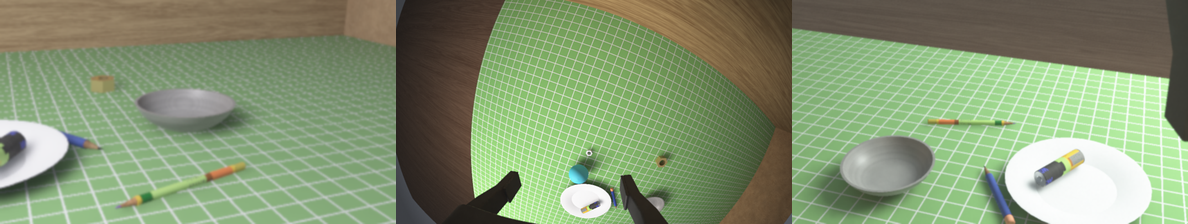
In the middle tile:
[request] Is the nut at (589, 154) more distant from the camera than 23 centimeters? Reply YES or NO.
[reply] YES.
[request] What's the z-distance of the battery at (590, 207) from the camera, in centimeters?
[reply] 45.0 centimeters.
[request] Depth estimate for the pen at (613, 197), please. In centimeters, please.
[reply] 45.6 centimeters.
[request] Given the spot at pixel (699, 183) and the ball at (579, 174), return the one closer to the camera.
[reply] The ball at (579, 174).
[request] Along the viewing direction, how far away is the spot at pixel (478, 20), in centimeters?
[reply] 93.3 centimeters.
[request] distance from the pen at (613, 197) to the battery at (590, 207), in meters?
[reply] 0.086 meters.
